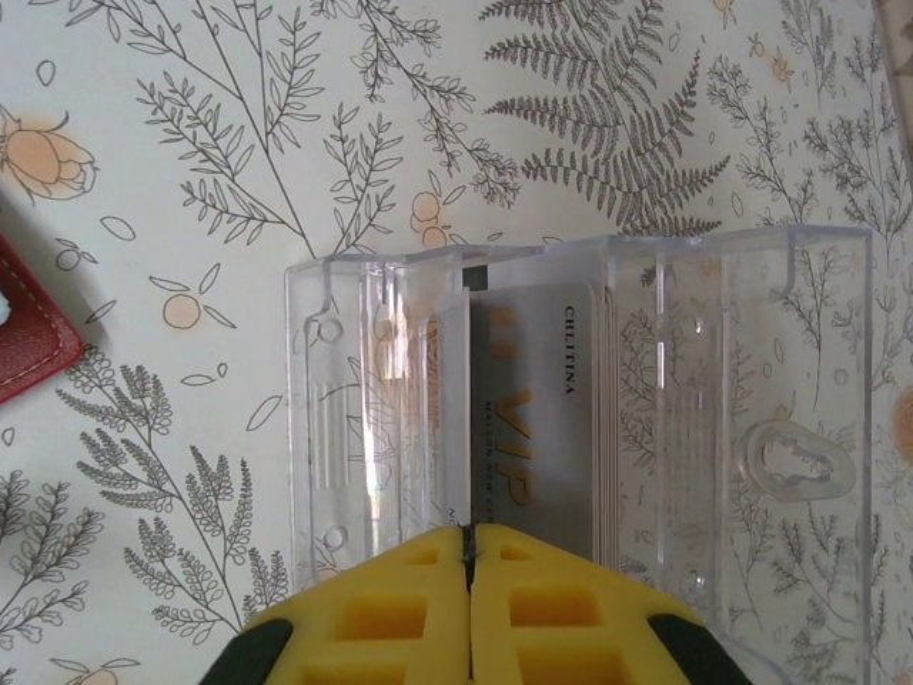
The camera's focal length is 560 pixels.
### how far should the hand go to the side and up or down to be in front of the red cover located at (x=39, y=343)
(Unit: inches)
Shift it 4.0 inches to the left and 0.6 inches up.

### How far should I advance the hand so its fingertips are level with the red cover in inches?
2.0 inches or so.

